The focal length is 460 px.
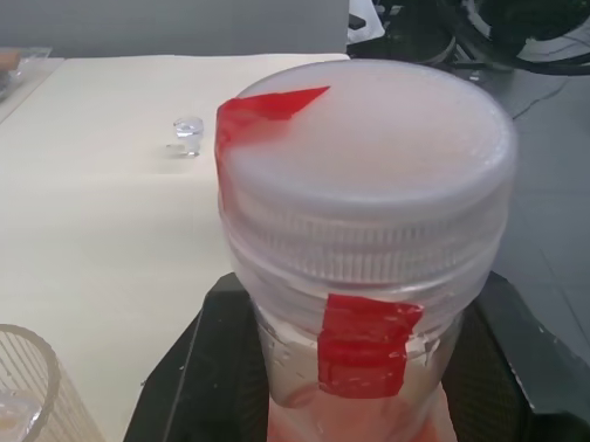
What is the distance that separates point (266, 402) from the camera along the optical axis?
70 millimetres

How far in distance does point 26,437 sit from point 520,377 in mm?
139

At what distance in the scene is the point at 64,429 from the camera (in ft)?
0.489

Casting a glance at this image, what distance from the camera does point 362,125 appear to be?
0.063 m

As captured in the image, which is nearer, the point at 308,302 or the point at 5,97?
the point at 308,302

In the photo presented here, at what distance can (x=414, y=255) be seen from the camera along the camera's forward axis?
55mm

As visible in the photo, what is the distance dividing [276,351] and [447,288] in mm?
26

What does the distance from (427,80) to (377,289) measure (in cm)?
3.4

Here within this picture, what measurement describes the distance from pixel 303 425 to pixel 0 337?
13.9cm

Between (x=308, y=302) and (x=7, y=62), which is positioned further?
(x=7, y=62)

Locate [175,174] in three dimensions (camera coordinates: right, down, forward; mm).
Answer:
(-102, -39, 397)

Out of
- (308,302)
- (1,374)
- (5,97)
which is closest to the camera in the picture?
(308,302)

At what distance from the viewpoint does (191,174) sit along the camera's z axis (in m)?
0.396

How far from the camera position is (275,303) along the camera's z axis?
0.063m

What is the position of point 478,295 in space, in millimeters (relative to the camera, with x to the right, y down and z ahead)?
(26, 11, 65)

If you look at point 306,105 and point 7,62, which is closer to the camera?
point 306,105

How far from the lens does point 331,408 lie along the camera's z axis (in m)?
0.069

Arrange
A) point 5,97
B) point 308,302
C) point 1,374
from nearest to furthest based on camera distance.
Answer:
point 308,302
point 1,374
point 5,97

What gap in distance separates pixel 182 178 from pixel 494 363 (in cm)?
35.8

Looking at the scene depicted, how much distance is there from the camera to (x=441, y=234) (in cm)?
5.5

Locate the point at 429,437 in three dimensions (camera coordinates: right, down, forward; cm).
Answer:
(2.4, 3.8, 7.9)

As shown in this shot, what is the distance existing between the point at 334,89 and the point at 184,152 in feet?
1.227

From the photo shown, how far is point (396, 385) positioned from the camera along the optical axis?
6.5 centimetres
